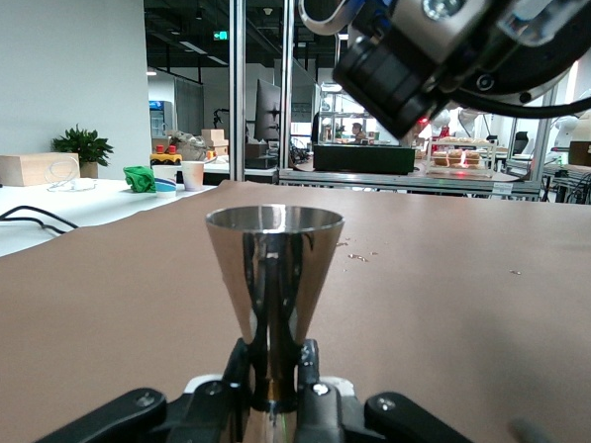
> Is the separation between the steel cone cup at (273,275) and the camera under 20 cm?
yes
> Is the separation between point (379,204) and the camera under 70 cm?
no
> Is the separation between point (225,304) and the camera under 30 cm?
no
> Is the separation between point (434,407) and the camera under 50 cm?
yes
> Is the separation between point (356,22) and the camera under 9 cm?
no
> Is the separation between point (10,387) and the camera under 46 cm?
yes
